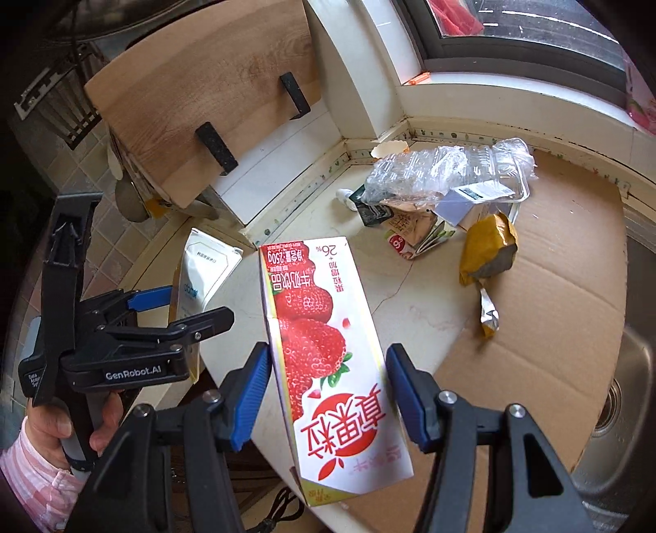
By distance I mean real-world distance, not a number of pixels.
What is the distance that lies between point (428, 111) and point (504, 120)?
5.71 inches

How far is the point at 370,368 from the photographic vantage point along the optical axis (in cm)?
10.8

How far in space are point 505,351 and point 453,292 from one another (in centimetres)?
7.8

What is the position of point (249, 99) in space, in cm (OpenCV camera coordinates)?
(-10.4, -23.7, 25.3)

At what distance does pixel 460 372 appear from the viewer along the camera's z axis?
17.0 centimetres

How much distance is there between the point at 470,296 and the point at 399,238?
0.101m

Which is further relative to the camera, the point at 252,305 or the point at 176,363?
the point at 252,305

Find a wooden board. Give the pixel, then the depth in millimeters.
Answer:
(213, 90), 208 millimeters

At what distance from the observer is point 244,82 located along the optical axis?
0.753 ft

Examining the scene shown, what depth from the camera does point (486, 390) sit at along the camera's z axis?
15.1cm

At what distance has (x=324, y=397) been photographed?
99mm

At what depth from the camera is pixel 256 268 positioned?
373mm

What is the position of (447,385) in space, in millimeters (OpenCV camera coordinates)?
(93, 82, 169)

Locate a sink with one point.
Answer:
[619,394]

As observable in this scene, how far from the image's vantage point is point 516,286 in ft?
0.598

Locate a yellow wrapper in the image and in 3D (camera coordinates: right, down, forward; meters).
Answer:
[488, 246], at (0.137, -0.029, 0.182)

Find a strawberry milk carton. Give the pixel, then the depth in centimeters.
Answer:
(328,361), 10.8 centimeters

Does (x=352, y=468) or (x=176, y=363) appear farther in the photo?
(x=176, y=363)

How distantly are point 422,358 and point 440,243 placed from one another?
13.1cm

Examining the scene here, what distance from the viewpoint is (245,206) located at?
37.0 centimetres

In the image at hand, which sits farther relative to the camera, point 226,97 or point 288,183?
point 288,183
